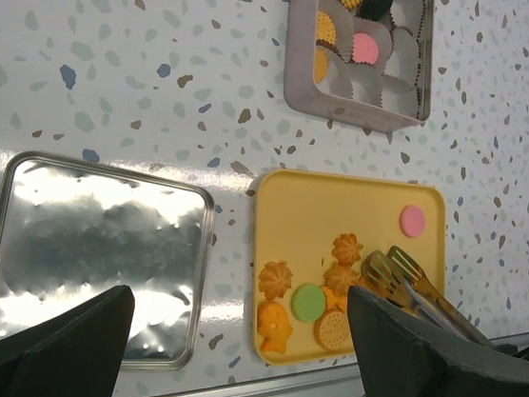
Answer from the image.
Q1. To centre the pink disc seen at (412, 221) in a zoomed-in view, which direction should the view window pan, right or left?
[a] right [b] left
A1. a

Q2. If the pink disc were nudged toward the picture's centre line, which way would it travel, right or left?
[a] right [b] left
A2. b

